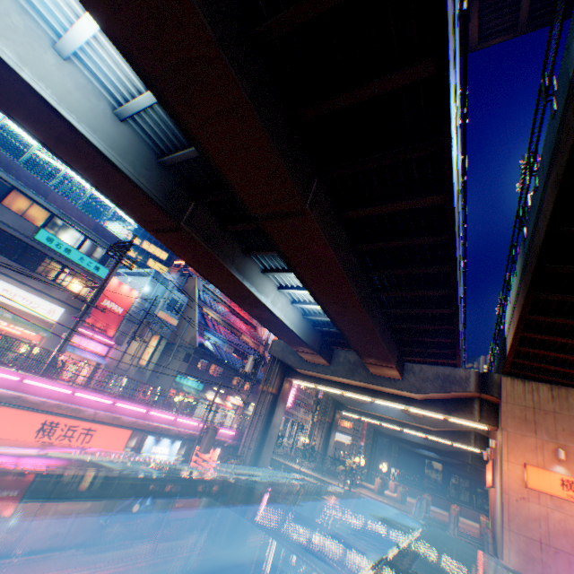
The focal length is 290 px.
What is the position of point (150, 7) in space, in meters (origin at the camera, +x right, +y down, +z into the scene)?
(-2.32, -4.73, 4.86)

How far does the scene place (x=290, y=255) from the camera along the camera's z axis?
10.4m

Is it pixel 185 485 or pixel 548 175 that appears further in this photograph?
pixel 548 175

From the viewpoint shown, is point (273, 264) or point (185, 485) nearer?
point (185, 485)

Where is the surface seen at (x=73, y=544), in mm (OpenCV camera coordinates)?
(-10755, 12964, 14430)

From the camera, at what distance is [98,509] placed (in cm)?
1538

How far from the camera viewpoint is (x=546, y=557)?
511 inches

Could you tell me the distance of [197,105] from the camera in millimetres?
6211

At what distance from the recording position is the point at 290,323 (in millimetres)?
17734

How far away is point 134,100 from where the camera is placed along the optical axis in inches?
335

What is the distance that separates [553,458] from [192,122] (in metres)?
21.5

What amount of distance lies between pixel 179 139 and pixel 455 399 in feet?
70.6

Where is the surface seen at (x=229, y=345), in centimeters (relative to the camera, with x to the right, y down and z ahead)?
(-840, 853, 4169)

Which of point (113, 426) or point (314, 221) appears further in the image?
point (113, 426)

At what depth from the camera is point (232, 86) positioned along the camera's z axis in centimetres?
561

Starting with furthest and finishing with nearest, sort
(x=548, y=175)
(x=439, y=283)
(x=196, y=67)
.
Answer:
(x=439, y=283) → (x=548, y=175) → (x=196, y=67)

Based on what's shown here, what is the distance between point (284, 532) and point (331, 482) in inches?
810

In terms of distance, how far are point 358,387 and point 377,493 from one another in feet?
28.4

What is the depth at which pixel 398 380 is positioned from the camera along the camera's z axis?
20.0 meters

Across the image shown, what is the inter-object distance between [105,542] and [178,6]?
75.9ft

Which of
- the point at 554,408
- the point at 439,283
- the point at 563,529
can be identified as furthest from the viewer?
the point at 554,408

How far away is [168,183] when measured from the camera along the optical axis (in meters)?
10.4

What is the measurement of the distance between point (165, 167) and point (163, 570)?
20670 millimetres
